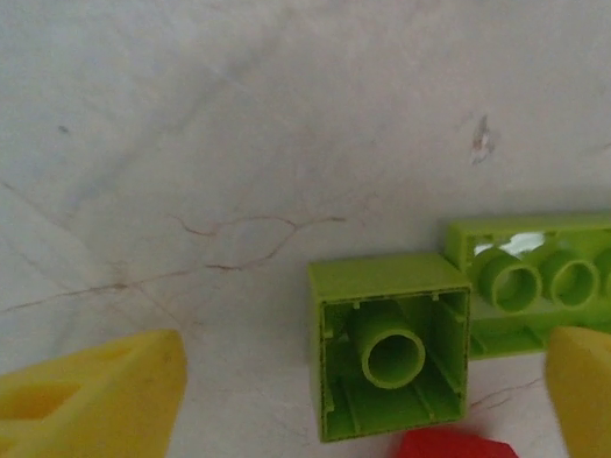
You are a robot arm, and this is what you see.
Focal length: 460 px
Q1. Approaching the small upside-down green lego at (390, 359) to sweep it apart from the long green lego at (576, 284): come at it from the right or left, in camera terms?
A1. Right.

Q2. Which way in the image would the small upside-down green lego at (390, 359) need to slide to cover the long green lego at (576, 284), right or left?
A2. Right.

